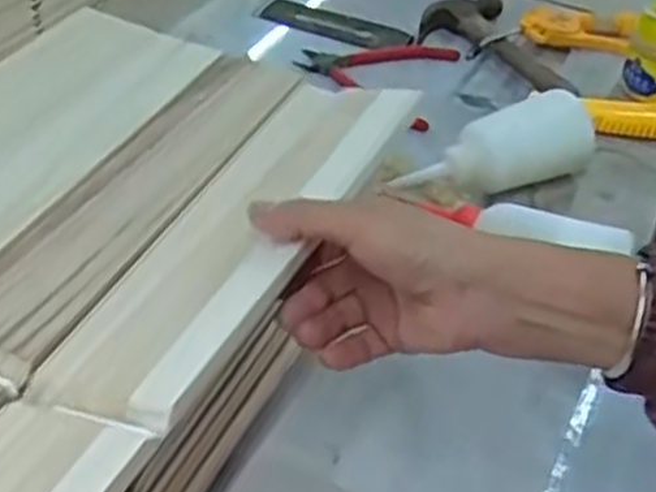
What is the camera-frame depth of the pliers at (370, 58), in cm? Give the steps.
Edges: (298, 65), (428, 122)
True size across the view ≈ 12.7 cm
Apparent size = √((428 − 298)² + (122 − 65)²) = 142 px
Focal length ≈ 900 px
Distance = focal length × true size ÷ apparent size = 900 × 12.7 ÷ 142 = 80.5 cm
